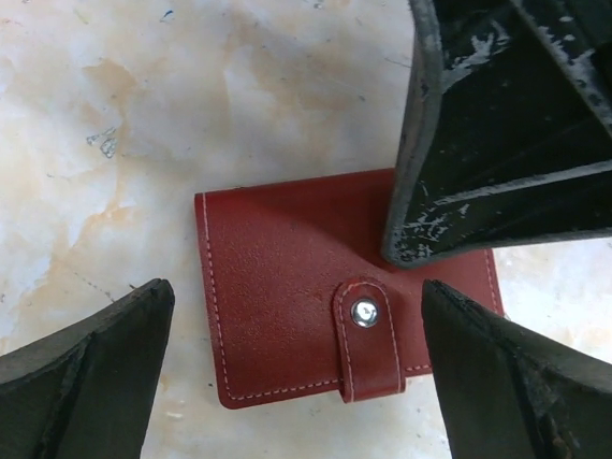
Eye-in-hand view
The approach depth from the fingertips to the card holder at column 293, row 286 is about 7 mm.
